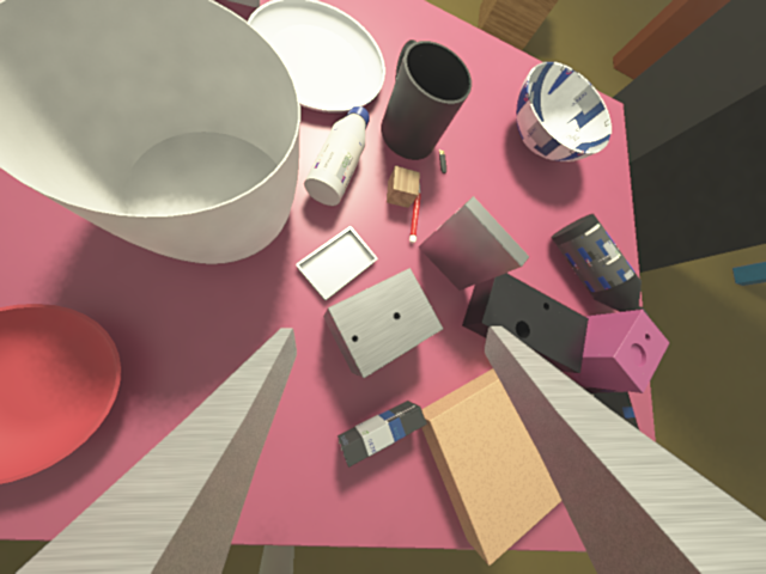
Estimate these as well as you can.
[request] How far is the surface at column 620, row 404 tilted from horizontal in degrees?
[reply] 39
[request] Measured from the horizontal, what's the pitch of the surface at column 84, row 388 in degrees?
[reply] 0
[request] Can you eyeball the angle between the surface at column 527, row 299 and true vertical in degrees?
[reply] 90
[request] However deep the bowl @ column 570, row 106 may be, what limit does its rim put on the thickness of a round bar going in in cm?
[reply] 17
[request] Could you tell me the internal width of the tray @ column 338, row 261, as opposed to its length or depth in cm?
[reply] 5
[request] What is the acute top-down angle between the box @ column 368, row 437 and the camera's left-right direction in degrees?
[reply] 21
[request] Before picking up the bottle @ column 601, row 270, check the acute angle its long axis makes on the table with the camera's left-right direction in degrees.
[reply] 55
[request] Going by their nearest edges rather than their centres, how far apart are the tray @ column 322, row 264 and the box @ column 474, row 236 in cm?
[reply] 7
